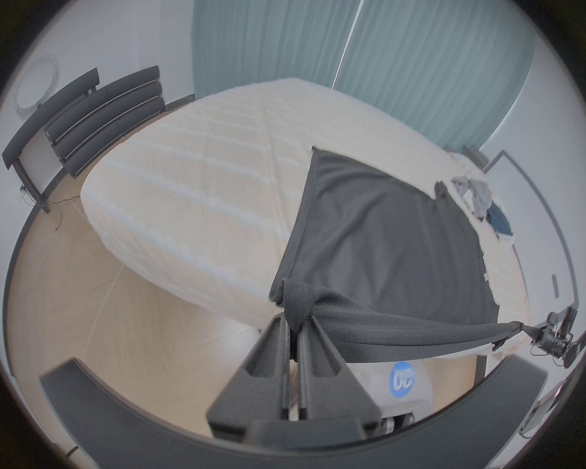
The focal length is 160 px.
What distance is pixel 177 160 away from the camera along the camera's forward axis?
226 mm

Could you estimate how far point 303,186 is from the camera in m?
0.253

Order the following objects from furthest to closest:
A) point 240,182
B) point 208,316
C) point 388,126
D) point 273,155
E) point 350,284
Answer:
1. point 388,126
2. point 208,316
3. point 273,155
4. point 240,182
5. point 350,284

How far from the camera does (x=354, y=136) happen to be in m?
0.425

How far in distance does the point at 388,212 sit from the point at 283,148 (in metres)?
0.238

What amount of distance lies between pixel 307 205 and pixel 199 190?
0.158 m

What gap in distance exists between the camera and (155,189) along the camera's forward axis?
18.9cm

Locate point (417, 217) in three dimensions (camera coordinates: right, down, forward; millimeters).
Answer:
(262, -35, 276)

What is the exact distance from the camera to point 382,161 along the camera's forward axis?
381 millimetres

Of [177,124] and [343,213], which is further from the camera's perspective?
[177,124]

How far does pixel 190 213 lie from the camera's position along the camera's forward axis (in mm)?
185

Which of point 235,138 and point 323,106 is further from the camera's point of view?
point 323,106

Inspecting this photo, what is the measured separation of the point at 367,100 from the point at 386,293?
1.710 m

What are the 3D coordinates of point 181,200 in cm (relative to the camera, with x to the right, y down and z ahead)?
(-15.2, -4.7, 19.0)

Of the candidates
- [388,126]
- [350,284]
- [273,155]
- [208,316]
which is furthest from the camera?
[388,126]

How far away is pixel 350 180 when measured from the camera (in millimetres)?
281

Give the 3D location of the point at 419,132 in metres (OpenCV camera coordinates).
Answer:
(1.284, -1.025, 1.136)

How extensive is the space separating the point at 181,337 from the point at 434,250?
0.749 metres

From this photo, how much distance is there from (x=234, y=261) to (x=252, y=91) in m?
0.723

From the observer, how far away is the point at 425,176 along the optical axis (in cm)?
42.5

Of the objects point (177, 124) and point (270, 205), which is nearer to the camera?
point (270, 205)

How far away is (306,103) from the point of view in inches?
20.43

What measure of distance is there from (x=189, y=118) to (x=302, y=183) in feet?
1.203
